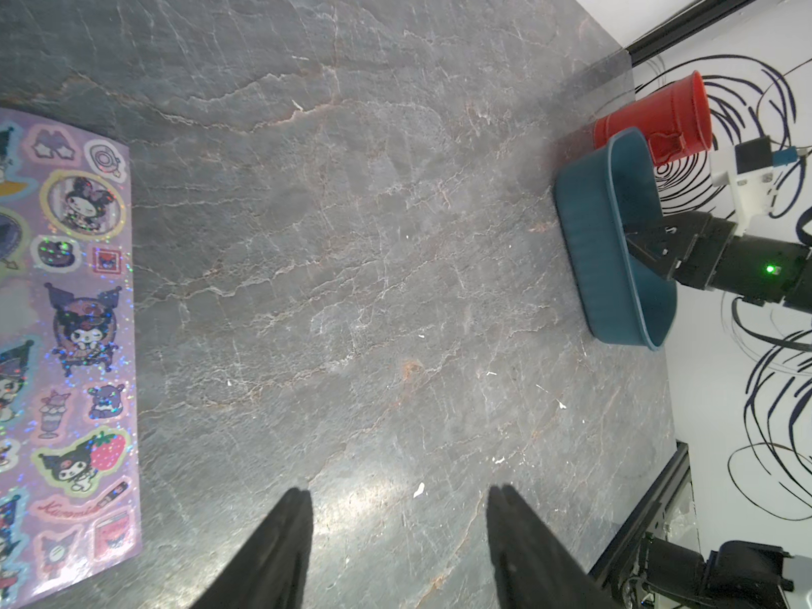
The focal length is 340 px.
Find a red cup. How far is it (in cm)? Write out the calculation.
Location: (671, 115)
Endpoints: (642, 99), (673, 160)
Span in pixels = √((673 − 642)² + (160 − 99)²) = 68 px
Actual span ≈ 8.8 cm
Distance from the camera = focal length × actual span / span in pixels = 340 × 8.8 / 68 = 44.0 cm
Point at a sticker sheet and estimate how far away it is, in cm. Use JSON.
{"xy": [24, 326], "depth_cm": 13.0}
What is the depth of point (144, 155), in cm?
16.0
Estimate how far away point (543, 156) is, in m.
0.40
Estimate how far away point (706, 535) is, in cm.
67.2
